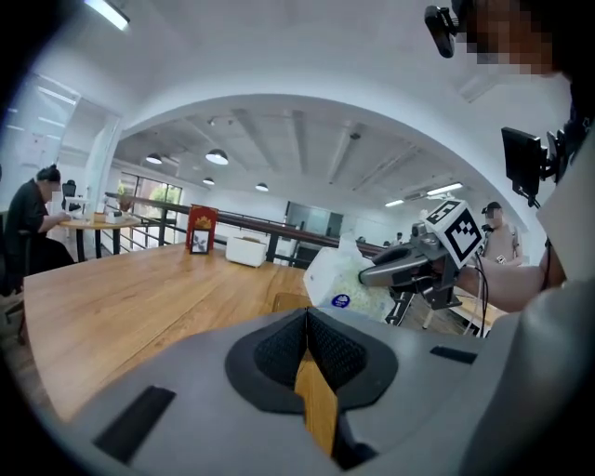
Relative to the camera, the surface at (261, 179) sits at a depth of 6.54 m.
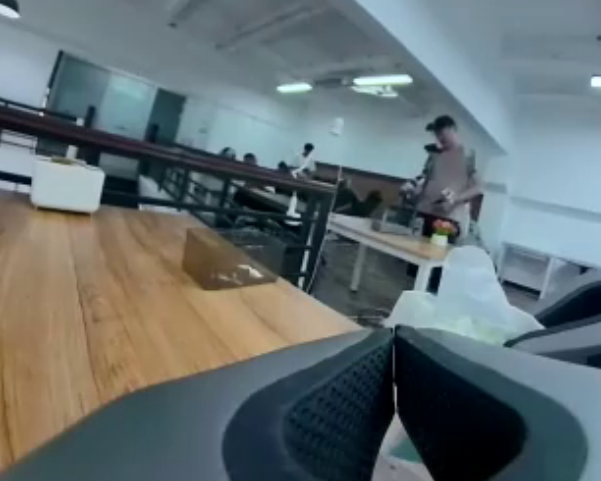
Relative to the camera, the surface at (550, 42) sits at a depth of 2.38 m.
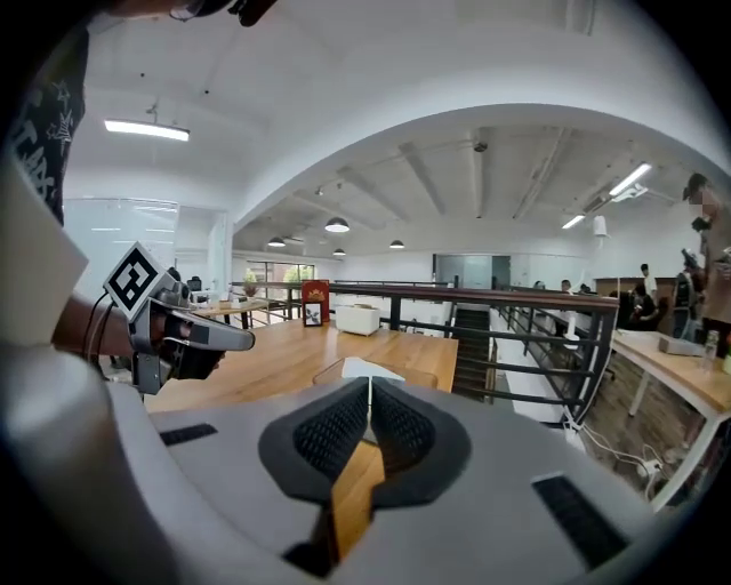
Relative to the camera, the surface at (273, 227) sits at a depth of 6.27 m.
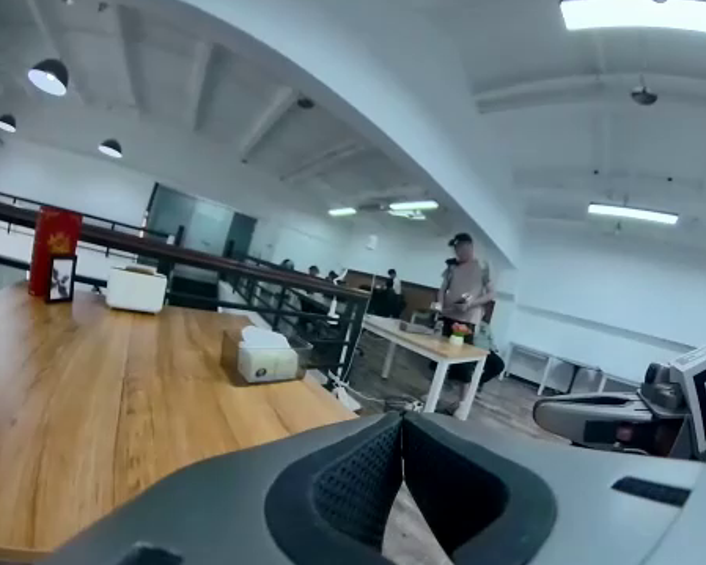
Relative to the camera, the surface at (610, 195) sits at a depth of 2.27 m.
